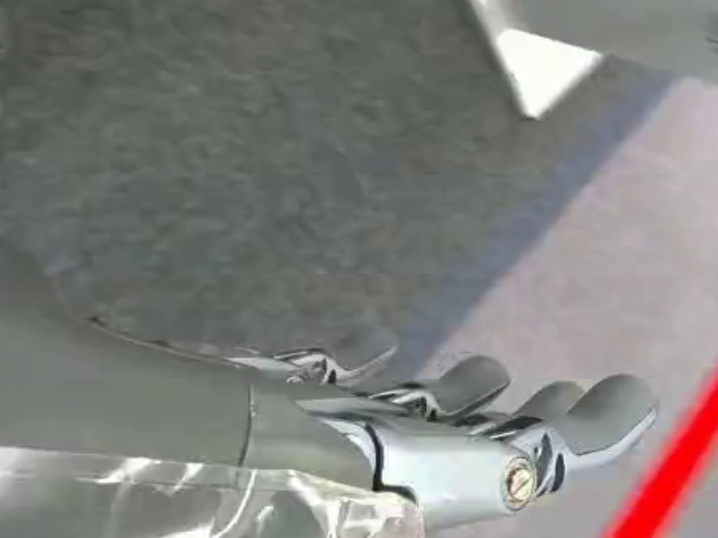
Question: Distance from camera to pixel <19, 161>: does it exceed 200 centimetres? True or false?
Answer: False

